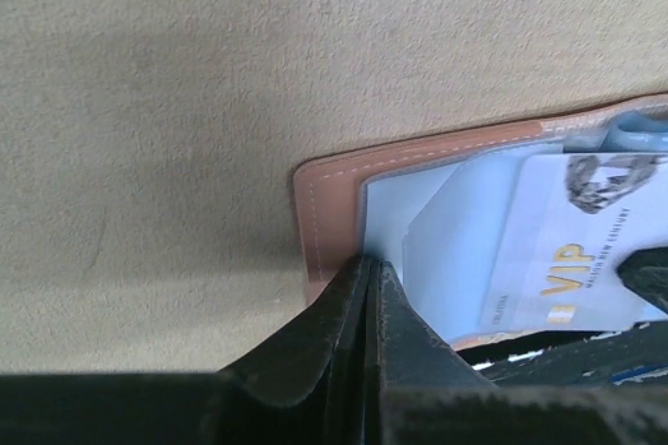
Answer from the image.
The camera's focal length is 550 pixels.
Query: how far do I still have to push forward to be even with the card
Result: 12 millimeters.
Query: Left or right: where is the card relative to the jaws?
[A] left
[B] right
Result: [B] right
